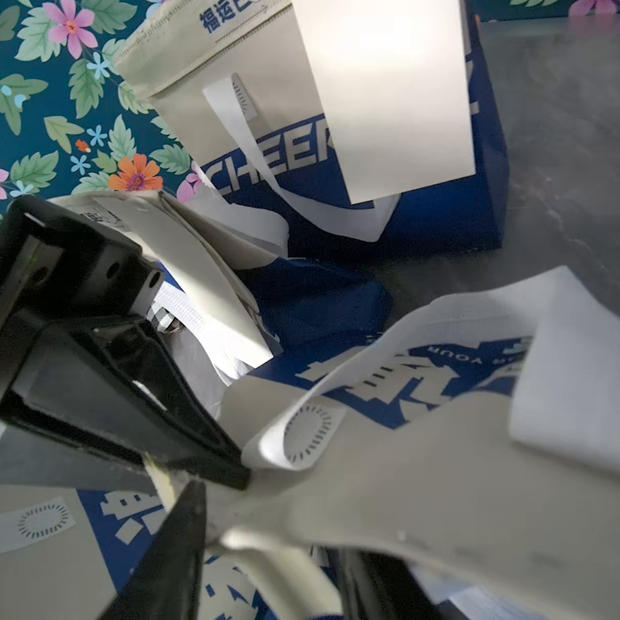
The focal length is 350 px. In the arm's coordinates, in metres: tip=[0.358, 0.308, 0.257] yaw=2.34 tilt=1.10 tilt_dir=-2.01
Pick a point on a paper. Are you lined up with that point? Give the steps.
Paper: at (384, 52)
Going straight down, the gripper lands at: (441, 510)
Gap right in the image ≈ 0.057 m (measured in the arm's xy plane; from this camera angle, the point appears left of the landing spot)
Gap up in the image ≈ 0.178 m
Image right, in the arm's axes = (cos(yaw), sin(yaw)) = (cos(2.34), sin(2.34)) = (-0.696, 0.718)
Image up, in the arm's axes = (-sin(yaw), cos(yaw)) = (-0.718, -0.696)
Move = gap right × image right + gap up × image up = 0.057 × (-0.696, 0.718) + 0.178 × (-0.718, -0.696) = (-0.167, -0.083) m
New position = tip + move = (0.358, 0.308) + (-0.167, -0.083) = (0.191, 0.225) m
Distance to move = √((-0.167)² + (-0.083)²) = 0.186 m
Lined up (within 0.02 m)? 0.186 ≥ 0.02, so no
